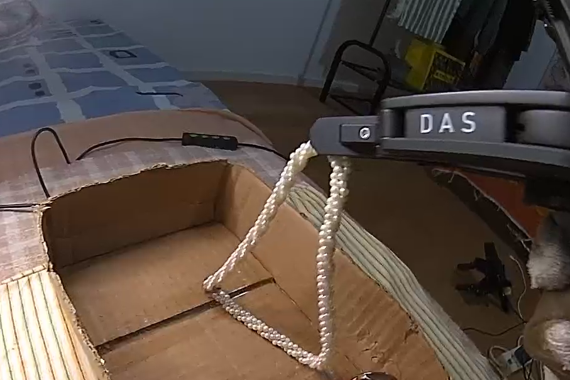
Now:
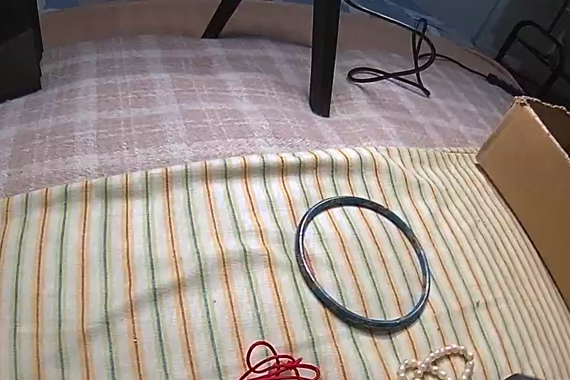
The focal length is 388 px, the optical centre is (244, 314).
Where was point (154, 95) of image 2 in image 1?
out of view
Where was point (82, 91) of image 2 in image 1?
out of view
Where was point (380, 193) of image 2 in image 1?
out of view
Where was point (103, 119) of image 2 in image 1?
out of view
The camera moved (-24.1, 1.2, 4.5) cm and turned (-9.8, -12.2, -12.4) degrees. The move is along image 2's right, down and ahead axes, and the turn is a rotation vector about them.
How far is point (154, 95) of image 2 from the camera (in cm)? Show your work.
Same point in image 1: out of view, so can't triangulate
Estimated depth ≈ 20.1 cm
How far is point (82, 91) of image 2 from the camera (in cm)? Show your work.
Same point in image 1: out of view, so can't triangulate
Estimated depth ≈ 19.5 cm
